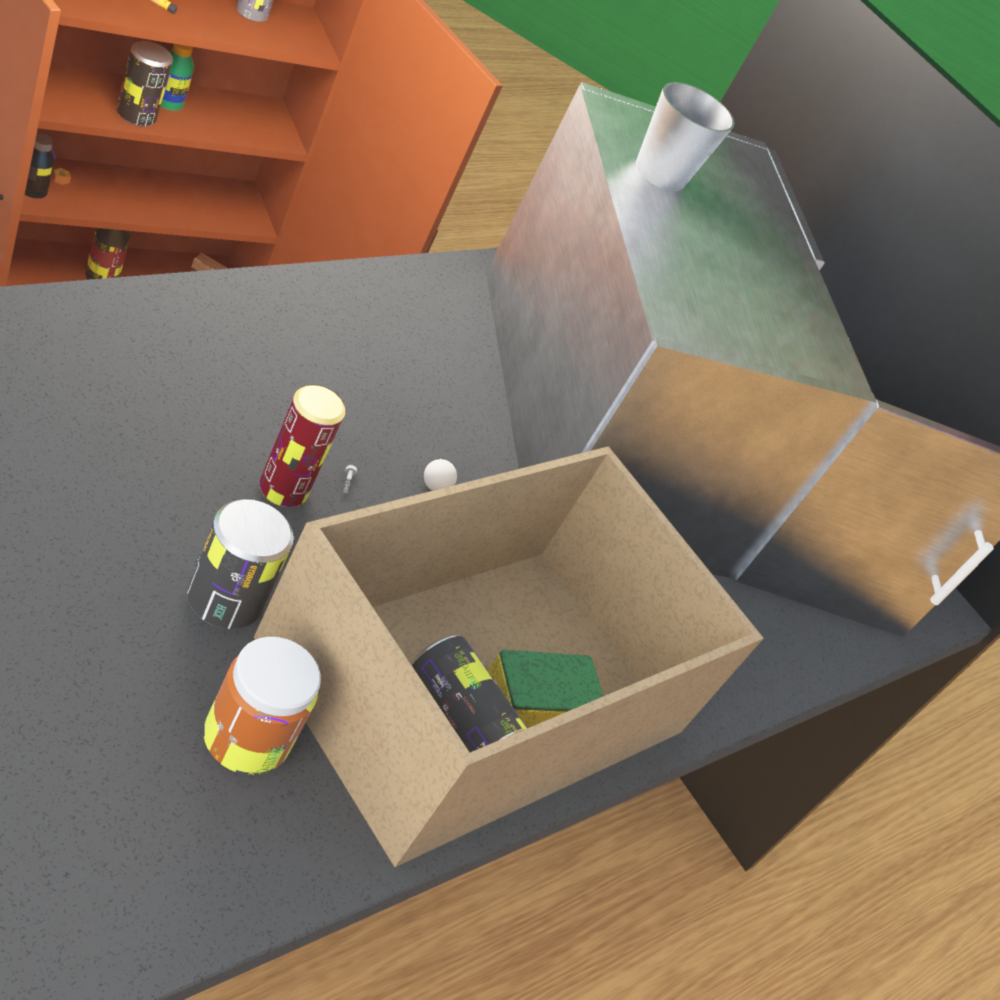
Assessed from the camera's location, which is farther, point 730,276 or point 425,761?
point 730,276

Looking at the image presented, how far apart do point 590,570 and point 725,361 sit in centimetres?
27.1

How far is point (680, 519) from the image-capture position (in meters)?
1.542

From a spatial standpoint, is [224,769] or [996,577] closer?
[224,769]

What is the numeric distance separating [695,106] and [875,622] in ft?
2.154

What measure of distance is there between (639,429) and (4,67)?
1007mm

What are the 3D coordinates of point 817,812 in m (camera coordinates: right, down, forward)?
(0.547, 0.539, 2.344)

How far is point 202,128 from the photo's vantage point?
2.293 m

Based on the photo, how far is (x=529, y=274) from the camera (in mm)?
1702

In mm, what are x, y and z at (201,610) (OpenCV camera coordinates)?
(-279, 103, 1272)

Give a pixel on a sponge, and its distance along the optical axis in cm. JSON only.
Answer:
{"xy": [545, 683], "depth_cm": 134.2}

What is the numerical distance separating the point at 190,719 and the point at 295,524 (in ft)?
0.897

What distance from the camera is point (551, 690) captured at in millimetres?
1339

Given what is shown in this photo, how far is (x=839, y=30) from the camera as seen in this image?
1.790 metres

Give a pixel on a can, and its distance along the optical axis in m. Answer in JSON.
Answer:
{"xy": [301, 446], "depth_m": 1.355}

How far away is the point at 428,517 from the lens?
1290 mm

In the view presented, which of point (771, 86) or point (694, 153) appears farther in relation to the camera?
point (771, 86)

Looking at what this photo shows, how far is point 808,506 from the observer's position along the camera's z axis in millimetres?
1538

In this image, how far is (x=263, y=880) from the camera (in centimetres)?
113.0
